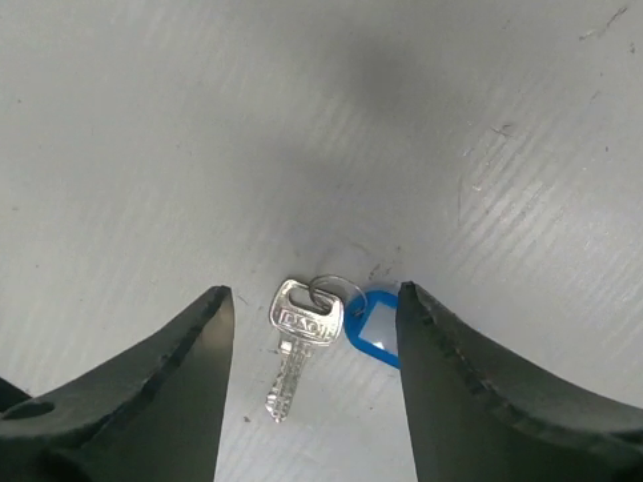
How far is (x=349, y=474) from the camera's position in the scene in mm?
210

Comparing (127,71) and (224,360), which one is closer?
(224,360)

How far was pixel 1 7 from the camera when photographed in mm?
182

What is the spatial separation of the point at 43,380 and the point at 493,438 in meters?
0.20

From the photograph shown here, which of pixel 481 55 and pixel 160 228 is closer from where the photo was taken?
pixel 481 55

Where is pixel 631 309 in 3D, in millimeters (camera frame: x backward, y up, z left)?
(-183, -22, -99)

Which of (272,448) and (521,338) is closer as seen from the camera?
(521,338)

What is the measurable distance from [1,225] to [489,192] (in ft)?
0.55

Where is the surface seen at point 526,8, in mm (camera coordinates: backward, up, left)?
(-165, 68, -60)

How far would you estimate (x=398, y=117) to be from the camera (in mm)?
177

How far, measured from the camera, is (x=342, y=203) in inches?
7.30

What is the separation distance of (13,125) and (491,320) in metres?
0.17

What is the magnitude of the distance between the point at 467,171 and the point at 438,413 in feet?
0.32

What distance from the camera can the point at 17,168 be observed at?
196mm

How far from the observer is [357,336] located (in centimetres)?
19.5

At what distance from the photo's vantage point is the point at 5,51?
0.19 metres

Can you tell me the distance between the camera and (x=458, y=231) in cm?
18.3
